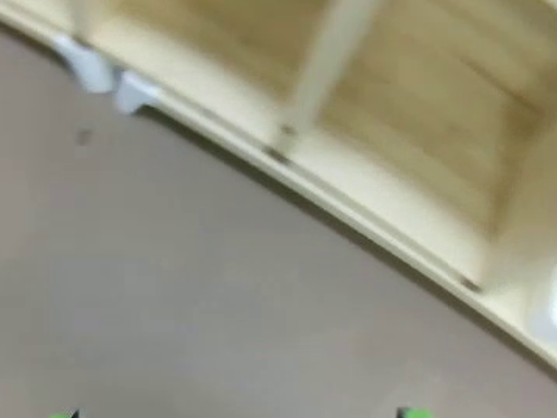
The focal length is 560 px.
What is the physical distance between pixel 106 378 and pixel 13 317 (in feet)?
0.304

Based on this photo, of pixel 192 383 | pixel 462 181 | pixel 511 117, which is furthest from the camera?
pixel 511 117

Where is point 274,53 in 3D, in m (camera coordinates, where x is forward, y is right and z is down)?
(0.467, -0.002, -0.132)

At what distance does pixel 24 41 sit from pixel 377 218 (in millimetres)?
372

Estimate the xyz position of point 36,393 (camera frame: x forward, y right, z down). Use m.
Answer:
(0.404, -0.192, 0.145)

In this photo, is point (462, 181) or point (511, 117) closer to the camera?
point (462, 181)

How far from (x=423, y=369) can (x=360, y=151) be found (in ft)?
0.659

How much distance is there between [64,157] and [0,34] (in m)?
0.158

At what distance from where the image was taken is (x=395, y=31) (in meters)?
0.504

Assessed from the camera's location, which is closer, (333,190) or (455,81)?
(333,190)

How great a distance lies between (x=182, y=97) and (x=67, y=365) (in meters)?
0.235

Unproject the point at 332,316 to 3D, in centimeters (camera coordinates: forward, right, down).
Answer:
(47.9, 4.7, 9.1)

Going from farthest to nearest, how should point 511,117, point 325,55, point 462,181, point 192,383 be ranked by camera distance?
point 511,117 > point 462,181 > point 192,383 > point 325,55

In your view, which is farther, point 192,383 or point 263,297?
point 263,297

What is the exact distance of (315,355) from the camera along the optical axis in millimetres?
465

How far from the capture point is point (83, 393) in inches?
16.23

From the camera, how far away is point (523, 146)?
0.495m

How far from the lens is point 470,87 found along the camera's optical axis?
500mm

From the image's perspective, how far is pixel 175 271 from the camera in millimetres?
461

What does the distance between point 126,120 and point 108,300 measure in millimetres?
164

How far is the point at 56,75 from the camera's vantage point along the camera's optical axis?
0.495 metres

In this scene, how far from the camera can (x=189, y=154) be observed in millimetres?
496

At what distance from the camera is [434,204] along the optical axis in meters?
0.458
